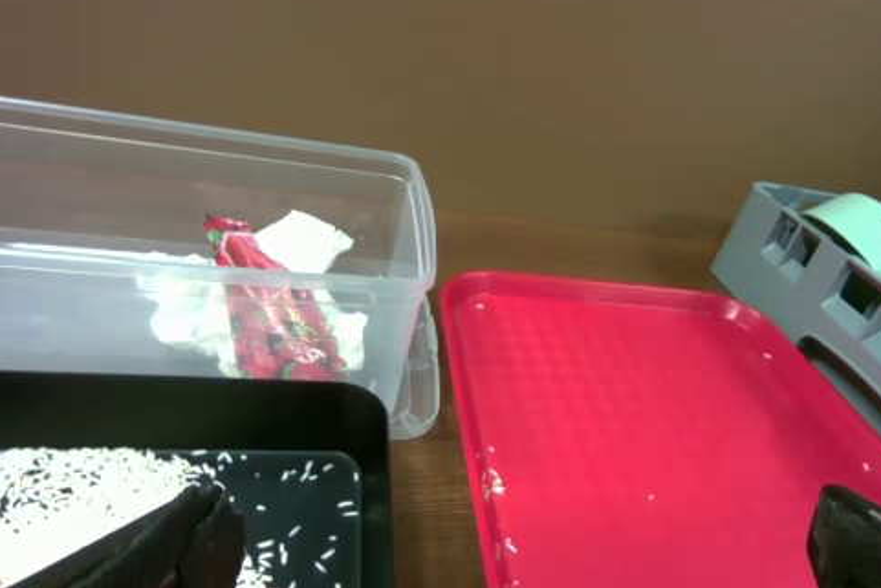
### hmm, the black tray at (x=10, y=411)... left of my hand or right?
left

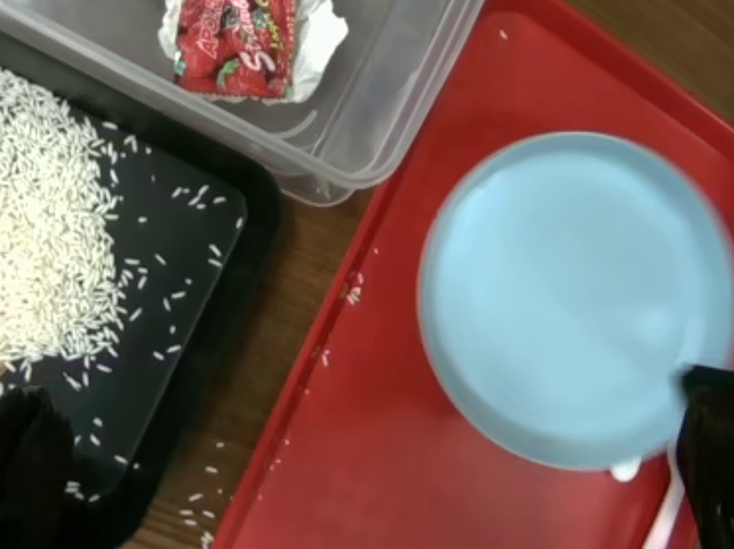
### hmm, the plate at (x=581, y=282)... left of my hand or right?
right

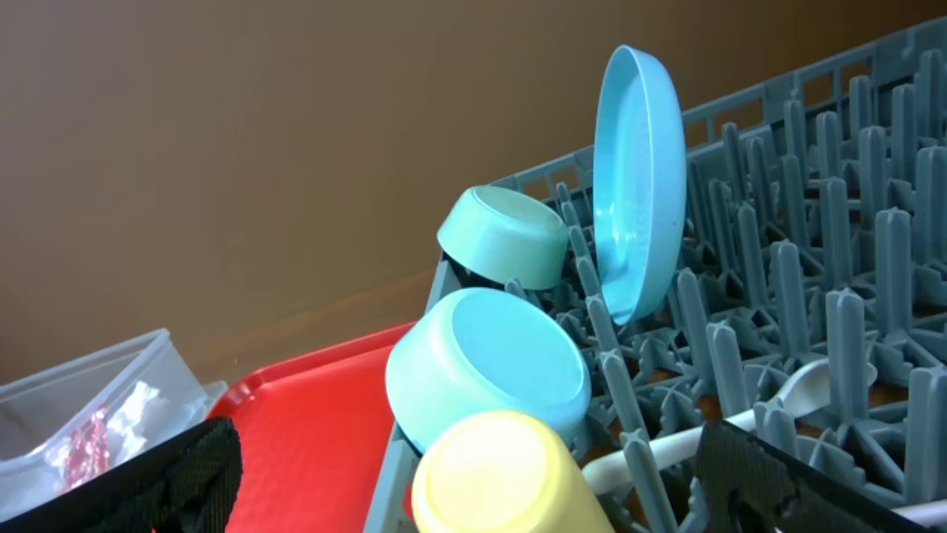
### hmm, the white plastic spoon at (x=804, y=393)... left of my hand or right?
right

